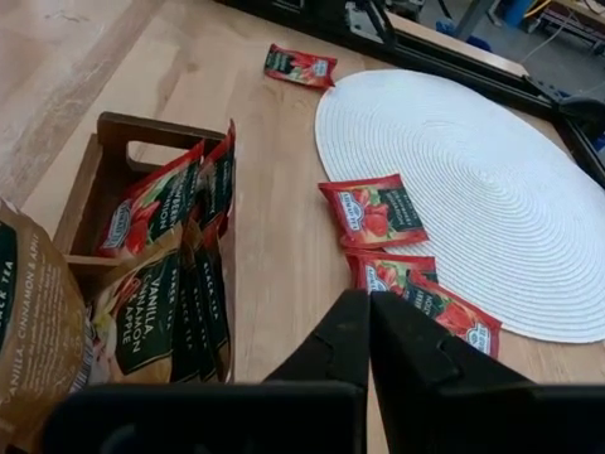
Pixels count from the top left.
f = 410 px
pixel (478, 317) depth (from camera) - 0.272m
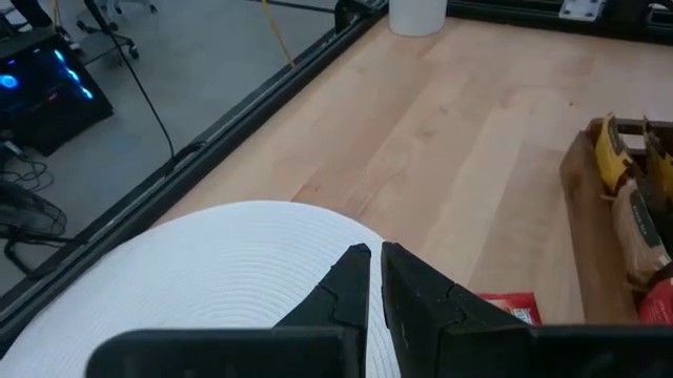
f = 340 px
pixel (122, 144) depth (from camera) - 1.921m
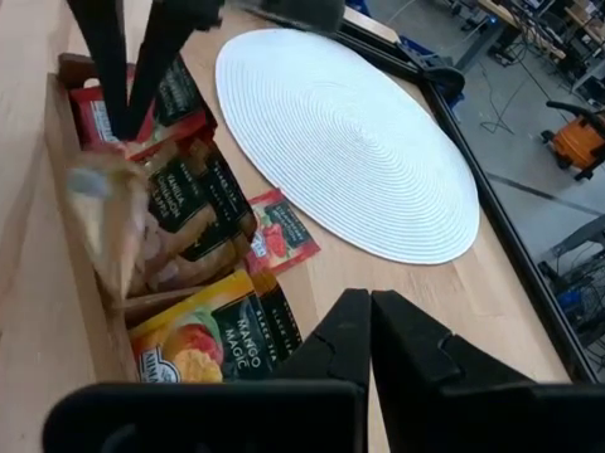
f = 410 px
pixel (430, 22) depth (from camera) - 3.884m
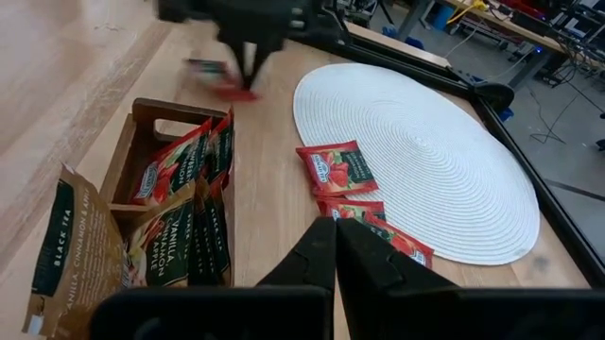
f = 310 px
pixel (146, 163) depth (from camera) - 0.219m
